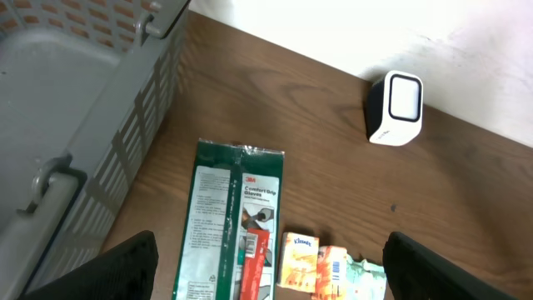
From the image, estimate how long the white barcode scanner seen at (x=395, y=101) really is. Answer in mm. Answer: about 140 millimetres
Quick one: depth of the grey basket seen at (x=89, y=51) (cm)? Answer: about 40.9 centimetres
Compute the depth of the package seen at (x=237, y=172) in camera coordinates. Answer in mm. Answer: about 424 millimetres
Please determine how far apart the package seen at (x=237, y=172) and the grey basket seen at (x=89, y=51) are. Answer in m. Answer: about 0.293 metres
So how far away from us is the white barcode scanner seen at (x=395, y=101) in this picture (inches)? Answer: about 19.3 inches
